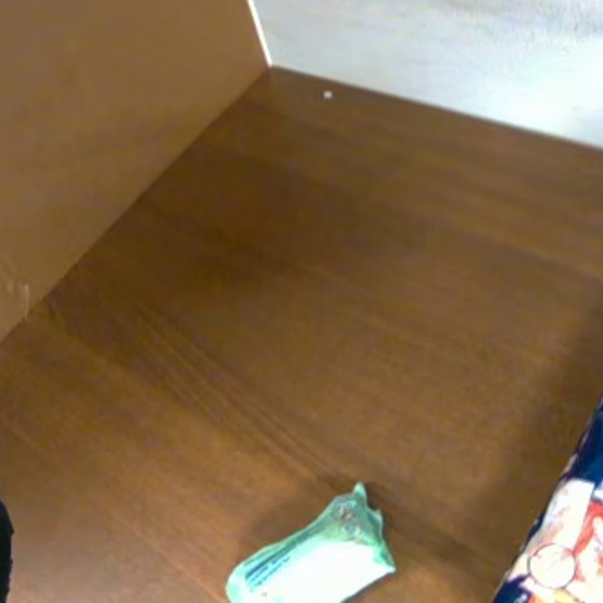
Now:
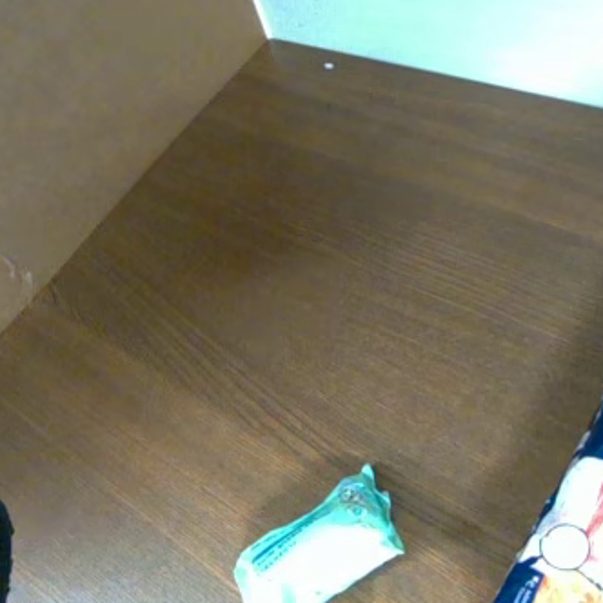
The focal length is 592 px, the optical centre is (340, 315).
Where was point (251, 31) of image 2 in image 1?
[253, 58]
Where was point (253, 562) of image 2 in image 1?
[246, 577]
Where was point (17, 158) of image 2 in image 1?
[21, 174]
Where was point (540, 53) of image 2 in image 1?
[532, 92]
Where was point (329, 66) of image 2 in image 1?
[328, 95]
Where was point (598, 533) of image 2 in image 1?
[584, 553]
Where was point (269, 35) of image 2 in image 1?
[270, 63]
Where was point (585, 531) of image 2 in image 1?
[572, 551]
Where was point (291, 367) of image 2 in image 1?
[286, 387]
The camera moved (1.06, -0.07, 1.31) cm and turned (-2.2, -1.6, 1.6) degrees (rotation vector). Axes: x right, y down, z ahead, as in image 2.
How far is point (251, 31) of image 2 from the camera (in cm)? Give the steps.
In image 1: (253, 58)
Lens distortion: small
Without the rotation = (253, 58) rotated by (2.2, 1.6, -1.6) degrees = (261, 34)
Disparity in x = 261 − 251 = 10 px
Pixels from centre = 261 − 340 = -79 px
Depth = (focal length × move right − pixels from centre × move ahead) ÷ disparity = (592 × 1.06 − (-79) × 1.31) ÷ 10 = (627.52 − (-103.49)) ÷ 10 = 731.01 ÷ 10 = 73.1 cm
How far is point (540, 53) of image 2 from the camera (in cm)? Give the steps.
In image 1: (532, 92)
Lens distortion: small
Without the rotation = (532, 92) rotated by (2.2, 1.6, -1.6) degrees = (547, 58)
Disparity in x = 547 − 540 = 7 px, too small to triangulate
Depth by eye ≈ 55.0 cm
